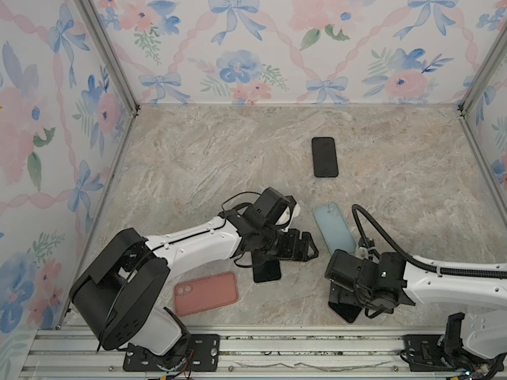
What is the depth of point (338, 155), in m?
1.101
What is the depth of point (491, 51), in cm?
107.7
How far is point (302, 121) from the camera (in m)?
1.191
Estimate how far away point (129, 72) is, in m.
1.155
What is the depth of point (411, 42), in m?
1.069
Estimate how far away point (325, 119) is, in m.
1.202
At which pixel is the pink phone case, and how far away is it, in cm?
(217, 290), 85.4 cm
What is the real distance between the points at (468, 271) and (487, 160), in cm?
76.9
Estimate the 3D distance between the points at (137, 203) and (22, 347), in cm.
39.2
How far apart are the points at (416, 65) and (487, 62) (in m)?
0.213
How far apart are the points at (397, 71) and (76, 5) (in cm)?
97.5
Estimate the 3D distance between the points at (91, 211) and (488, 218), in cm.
112.8
